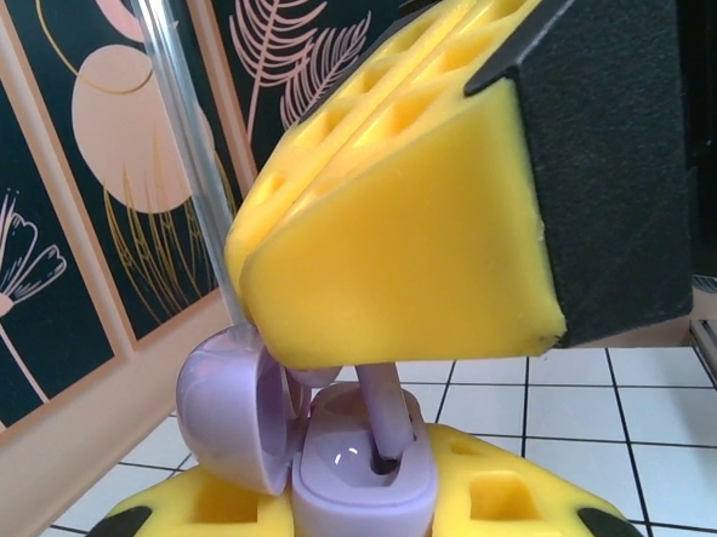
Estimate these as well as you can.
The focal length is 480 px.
1. What's the depth to the surface at (9, 417)? Report lengths in cm.
Roughly 53.2 cm.
2. When you look at this photo, can you tell me which of the two, the surface at (130, 433) or the surface at (265, 131), is positioned farther away from the camera that took it?
The surface at (265, 131).
3. Guess how far the surface at (205, 484) is from the lens. Report lengths in cm.
Roughly 6.7 cm.
4. how far away is the surface at (664, 263) from the camera in this shot
Report lengths in cm.
Roughly 6.6 cm.
5. Which one is closer up, the surface at (340, 146) or the surface at (5, 394)?
The surface at (340, 146).
6. Please determine how far apart the surface at (340, 146) and the surface at (205, 484) are. Report lengths in cm.
Roughly 5.2 cm.
